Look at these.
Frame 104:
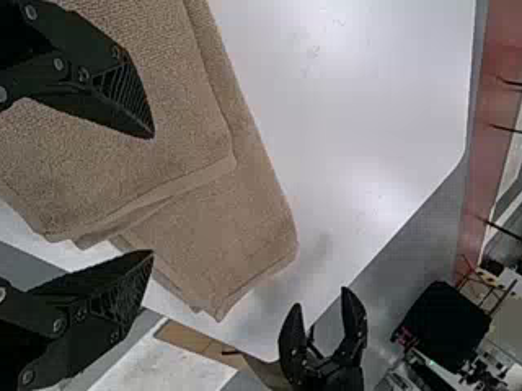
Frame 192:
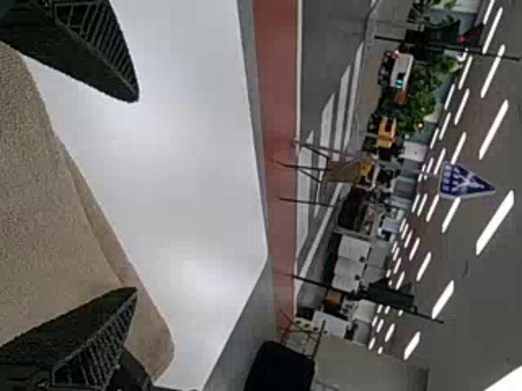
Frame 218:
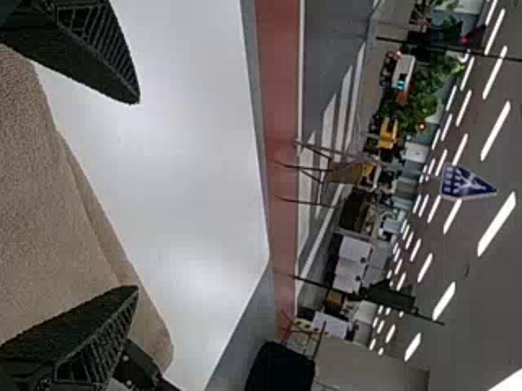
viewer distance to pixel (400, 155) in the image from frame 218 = 840.0 cm
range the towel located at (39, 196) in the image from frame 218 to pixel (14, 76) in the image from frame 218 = 9.3 cm
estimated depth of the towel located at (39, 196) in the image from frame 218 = 29.5 cm
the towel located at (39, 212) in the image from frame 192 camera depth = 30.2 cm
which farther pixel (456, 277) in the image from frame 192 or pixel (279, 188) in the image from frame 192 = Pixel (456, 277) in the image from frame 192
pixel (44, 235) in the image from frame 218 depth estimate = 30.8 cm
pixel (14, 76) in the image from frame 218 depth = 25.9 cm
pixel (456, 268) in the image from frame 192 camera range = 561.3 cm
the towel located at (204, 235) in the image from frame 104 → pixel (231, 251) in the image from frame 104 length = 5.4 cm
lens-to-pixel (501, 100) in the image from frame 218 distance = 571.1 cm
